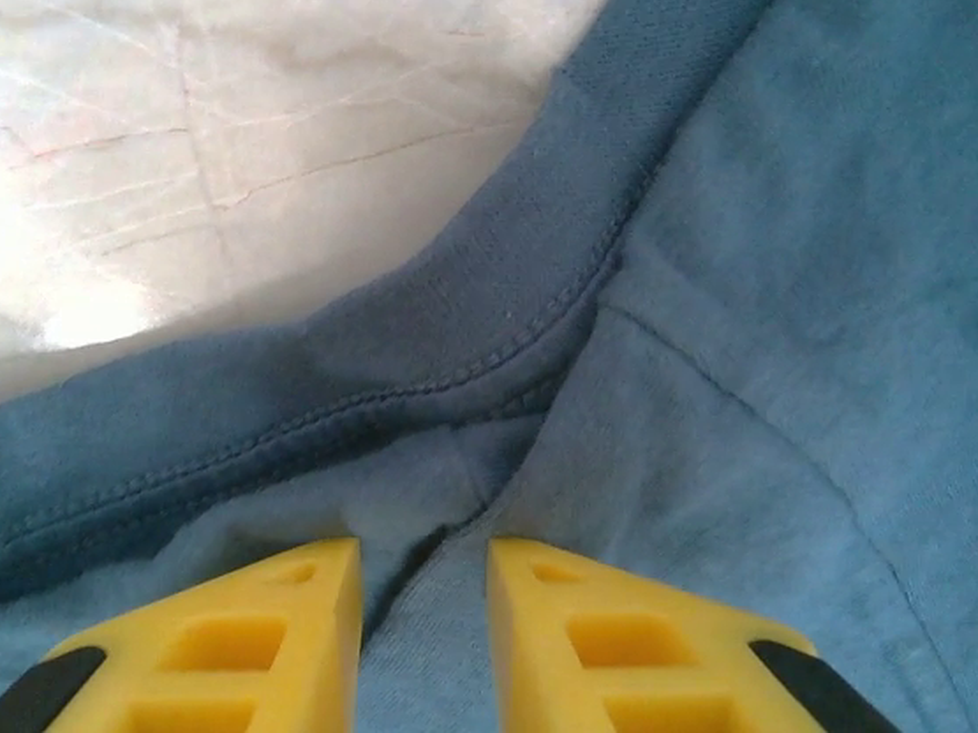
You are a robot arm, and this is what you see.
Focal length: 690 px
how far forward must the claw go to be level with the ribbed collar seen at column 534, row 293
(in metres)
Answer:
0.010 m
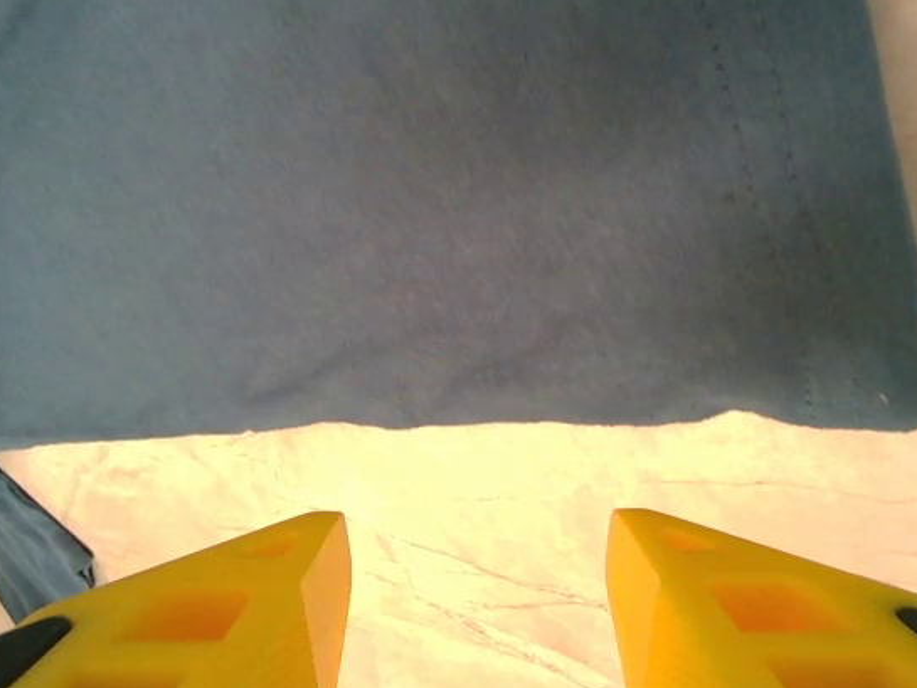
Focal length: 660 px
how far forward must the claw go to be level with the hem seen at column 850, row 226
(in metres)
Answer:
0.019 m
